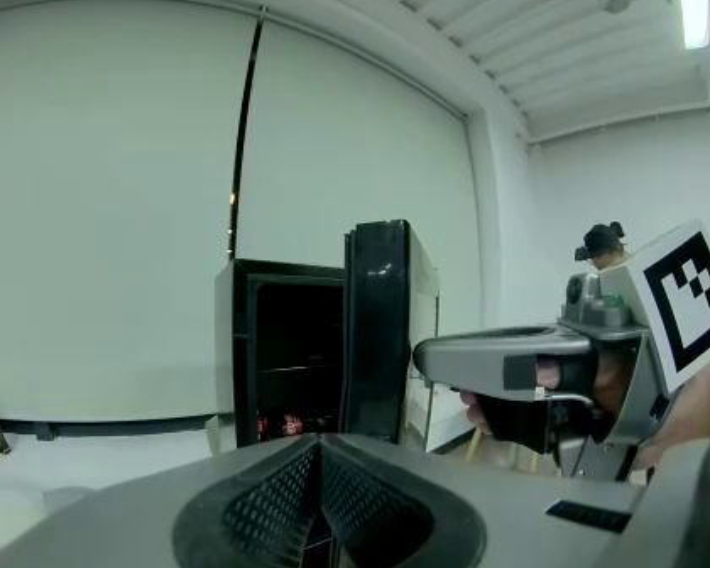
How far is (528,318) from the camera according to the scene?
2040 mm

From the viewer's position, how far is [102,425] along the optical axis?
1.928 ft

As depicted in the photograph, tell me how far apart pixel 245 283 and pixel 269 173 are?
2.929 feet

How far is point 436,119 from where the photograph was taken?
68.97 inches

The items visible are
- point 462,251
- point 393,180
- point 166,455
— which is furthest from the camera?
point 462,251

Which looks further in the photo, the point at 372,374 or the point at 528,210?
the point at 528,210

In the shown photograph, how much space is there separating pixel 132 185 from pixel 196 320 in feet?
1.867

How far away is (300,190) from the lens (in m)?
1.116

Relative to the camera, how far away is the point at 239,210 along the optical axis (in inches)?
37.83

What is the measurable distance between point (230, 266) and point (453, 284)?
159.7 cm

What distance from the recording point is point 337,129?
4.064 feet

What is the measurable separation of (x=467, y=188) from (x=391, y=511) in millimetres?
2158

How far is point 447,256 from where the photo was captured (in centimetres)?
167.3

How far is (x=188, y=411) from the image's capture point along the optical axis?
30.87 inches

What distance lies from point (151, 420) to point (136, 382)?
172 millimetres

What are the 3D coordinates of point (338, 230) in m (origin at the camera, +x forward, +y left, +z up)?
(1.226, 0.074, 0.258)

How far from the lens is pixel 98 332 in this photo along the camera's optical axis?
24.12 inches

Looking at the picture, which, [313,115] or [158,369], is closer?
[158,369]

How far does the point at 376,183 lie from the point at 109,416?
1639mm

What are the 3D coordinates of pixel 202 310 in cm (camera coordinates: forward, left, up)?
(84.5, 57.1, -9.1)

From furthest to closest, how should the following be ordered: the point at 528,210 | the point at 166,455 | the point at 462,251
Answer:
the point at 528,210, the point at 462,251, the point at 166,455

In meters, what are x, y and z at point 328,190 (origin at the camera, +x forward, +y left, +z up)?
(1.200, 0.118, 0.453)

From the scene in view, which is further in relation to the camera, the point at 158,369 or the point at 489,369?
the point at 158,369
